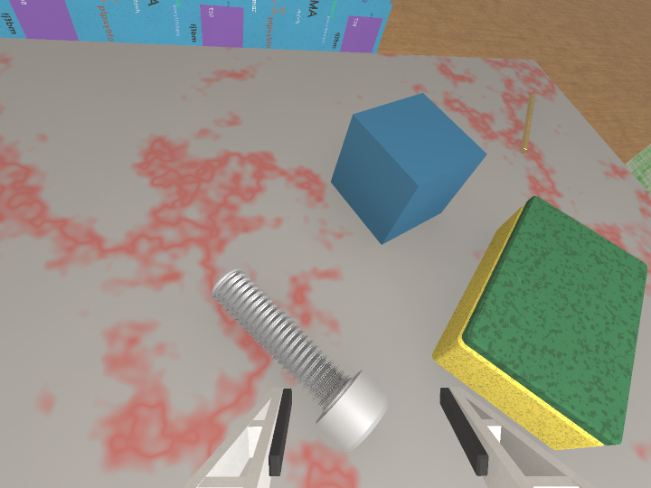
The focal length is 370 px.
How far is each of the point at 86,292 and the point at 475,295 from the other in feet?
0.52

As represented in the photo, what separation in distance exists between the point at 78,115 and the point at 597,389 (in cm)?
26.3

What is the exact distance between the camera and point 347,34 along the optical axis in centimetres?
57.9

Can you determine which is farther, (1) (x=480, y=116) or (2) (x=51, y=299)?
(1) (x=480, y=116)

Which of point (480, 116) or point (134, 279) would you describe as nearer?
point (134, 279)

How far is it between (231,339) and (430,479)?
91 mm

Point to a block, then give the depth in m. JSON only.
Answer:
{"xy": [403, 164], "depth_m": 0.156}

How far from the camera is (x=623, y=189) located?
0.26 meters

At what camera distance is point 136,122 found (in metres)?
0.20

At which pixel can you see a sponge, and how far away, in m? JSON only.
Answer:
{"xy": [550, 328], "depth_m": 0.144}

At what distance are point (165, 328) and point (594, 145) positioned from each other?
0.32 m

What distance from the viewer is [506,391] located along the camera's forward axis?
14.3cm

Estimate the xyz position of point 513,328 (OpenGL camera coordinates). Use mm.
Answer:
(71, -32, -141)

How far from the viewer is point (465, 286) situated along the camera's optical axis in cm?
18.6

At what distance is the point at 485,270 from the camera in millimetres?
171

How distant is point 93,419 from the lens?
0.411ft

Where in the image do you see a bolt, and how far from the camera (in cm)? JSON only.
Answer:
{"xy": [297, 353], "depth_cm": 13.3}

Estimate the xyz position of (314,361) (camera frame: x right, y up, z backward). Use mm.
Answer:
(-4, -42, -133)

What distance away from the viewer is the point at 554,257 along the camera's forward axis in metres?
0.17

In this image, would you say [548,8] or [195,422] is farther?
[548,8]
